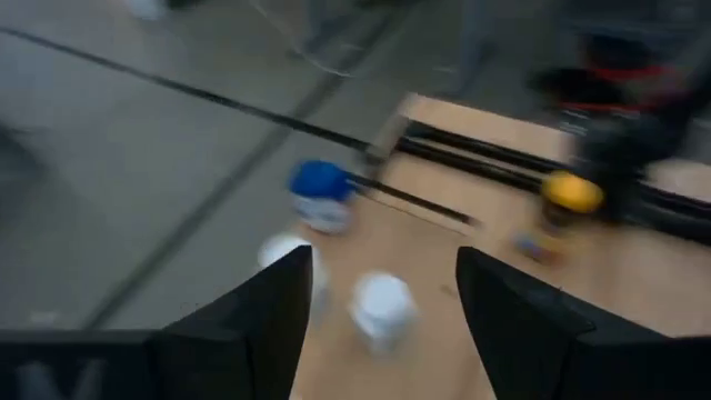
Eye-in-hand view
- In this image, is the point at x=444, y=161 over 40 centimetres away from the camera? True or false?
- True.
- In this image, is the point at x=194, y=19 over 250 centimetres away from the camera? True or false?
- True.
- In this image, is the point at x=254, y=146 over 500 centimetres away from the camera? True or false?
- False.
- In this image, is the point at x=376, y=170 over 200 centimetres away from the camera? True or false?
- False.
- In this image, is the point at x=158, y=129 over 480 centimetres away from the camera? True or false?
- False.
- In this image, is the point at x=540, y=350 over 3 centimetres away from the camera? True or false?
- True.
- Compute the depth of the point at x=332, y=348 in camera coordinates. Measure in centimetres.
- The range from the camera to the point at x=332, y=348 is 34.9 centimetres.
